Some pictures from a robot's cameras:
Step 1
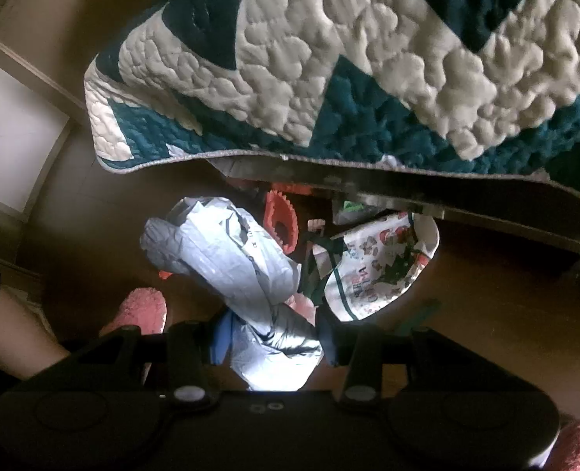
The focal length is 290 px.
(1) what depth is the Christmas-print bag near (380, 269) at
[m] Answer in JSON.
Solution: {"answer_m": 0.389}
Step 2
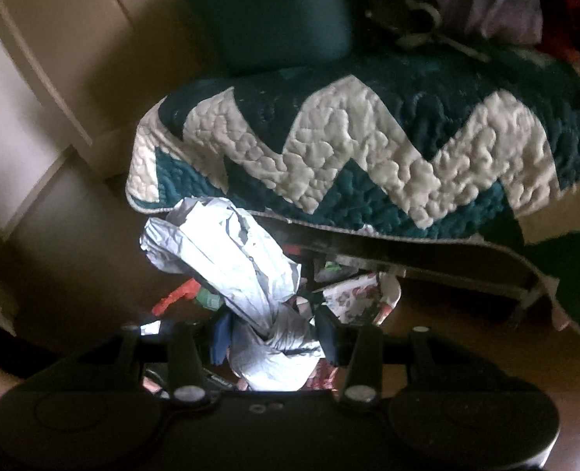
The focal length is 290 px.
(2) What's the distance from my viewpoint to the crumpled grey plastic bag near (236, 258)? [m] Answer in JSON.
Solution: {"answer_m": 0.127}
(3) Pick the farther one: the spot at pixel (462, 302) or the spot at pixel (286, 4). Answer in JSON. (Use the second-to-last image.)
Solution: {"answer": "spot at pixel (462, 302)"}
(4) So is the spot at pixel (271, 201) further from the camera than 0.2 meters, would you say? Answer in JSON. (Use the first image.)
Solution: {"answer": true}
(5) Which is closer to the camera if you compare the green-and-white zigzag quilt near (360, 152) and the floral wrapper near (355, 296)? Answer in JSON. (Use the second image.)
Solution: {"answer": "green-and-white zigzag quilt"}
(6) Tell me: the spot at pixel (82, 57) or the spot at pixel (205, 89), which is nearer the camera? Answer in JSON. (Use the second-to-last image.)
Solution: {"answer": "spot at pixel (205, 89)"}
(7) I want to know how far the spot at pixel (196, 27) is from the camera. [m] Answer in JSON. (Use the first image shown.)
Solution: {"answer_m": 0.142}
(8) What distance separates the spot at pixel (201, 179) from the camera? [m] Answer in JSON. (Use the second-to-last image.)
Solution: {"answer_m": 0.639}
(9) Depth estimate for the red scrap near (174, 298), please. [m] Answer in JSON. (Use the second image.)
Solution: {"answer_m": 0.558}
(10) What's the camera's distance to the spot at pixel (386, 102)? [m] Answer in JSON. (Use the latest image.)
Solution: {"answer_m": 0.213}
